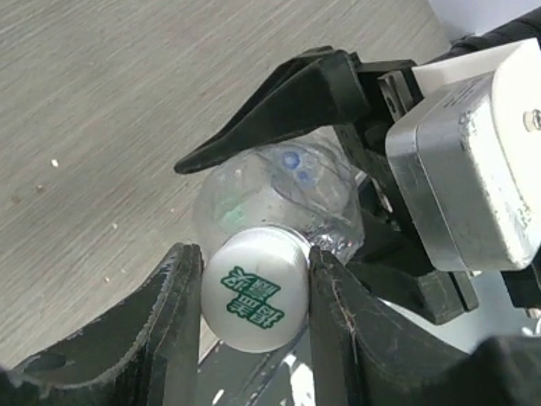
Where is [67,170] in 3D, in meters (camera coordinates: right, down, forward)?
(-0.145, -0.023, 0.386)

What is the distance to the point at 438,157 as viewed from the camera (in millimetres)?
127

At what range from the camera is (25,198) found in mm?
367

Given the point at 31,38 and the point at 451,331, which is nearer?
the point at 31,38

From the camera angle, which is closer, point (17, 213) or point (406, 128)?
point (406, 128)

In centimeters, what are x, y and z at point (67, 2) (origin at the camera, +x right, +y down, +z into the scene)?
(-15.1, -15.0, 39.9)

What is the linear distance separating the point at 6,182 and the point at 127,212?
87 millimetres

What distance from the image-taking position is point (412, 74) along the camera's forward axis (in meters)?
0.181

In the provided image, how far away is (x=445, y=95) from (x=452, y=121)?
31 mm

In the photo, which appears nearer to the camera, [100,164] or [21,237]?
[21,237]

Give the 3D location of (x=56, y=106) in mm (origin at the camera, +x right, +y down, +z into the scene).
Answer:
(-153, -69, 386)

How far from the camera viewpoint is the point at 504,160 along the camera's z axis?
12.5cm

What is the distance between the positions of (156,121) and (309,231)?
0.277 meters

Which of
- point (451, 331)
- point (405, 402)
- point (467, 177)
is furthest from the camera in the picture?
point (451, 331)

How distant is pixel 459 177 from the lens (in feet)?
0.413

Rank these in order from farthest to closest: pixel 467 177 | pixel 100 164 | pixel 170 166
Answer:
1. pixel 170 166
2. pixel 100 164
3. pixel 467 177

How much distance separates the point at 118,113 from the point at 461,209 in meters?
0.335

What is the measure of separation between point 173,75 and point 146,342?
1.290 ft

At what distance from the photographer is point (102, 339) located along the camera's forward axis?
0.251ft

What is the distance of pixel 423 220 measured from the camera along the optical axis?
0.459 ft

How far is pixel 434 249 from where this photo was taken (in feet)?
0.468

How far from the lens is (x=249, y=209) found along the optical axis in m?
0.194

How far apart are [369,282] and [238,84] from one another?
1.008 feet
